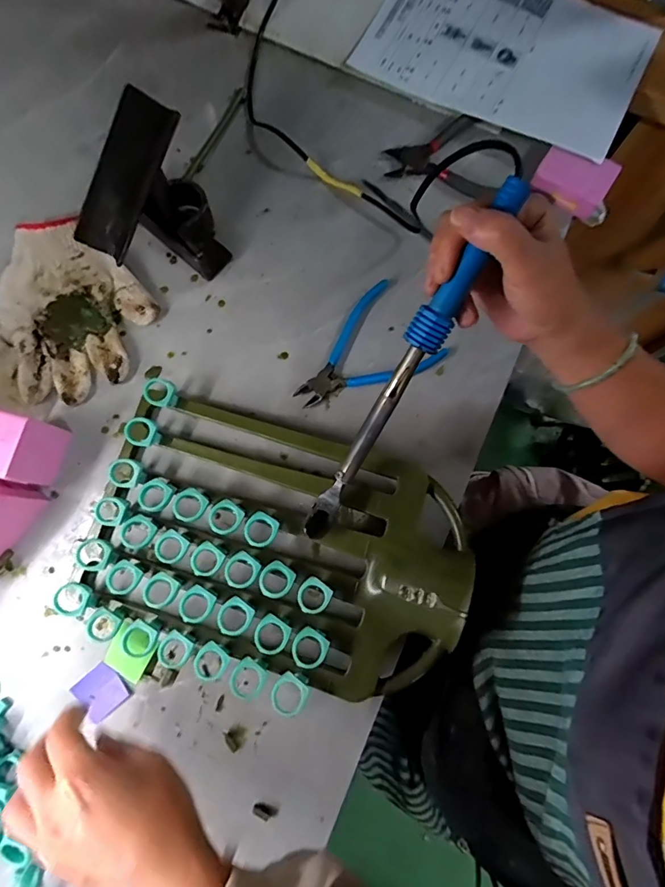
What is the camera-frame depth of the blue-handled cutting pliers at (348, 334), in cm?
44.6
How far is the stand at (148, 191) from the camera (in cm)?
41.8
